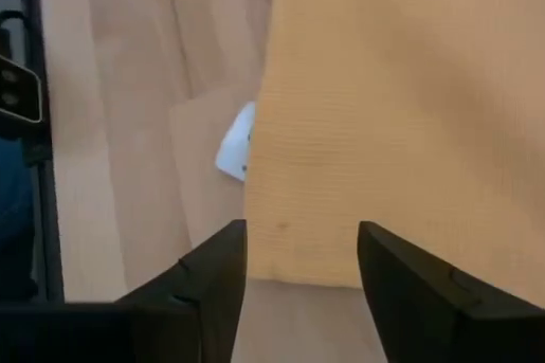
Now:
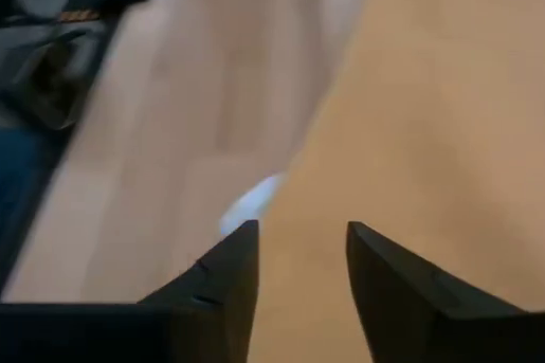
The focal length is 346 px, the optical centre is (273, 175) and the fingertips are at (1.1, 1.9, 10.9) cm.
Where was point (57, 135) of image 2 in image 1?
[40, 129]
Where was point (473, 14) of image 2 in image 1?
out of view
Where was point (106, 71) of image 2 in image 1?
[50, 47]
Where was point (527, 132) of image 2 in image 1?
out of view
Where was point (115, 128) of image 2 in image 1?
[87, 103]
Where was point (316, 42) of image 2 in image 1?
out of view
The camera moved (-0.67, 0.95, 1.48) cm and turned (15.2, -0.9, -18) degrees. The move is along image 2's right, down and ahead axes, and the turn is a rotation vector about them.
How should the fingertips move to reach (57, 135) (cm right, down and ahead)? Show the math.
In image 1: (40, 129)
Lens distortion: small, but the shift is too small to rely on once the turn is undone
Depth ≈ 23.4 cm
Right of the camera ≈ -14.8 cm
Down from the camera ≈ -2.7 cm
From the fingertips = (right, down, depth) - fingertips = (-14.8, -2.7, 23.4) - (1.1, 1.9, 10.9) = (-15.9, -4.6, 12.5) cm
Between the fingers? no
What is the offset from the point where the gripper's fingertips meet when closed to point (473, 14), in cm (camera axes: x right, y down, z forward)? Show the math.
In image 1: out of view, so can't triangulate
Depth ≈ 25.9 cm
Right of the camera ≈ 15.2 cm
Down from the camera ≈ -12.2 cm
From the fingertips = (right, down, depth) - fingertips = (15.2, -12.2, 25.9) - (1.1, 1.9, 10.9) = (14.1, -14.1, 15.0) cm
Between the fingers? no
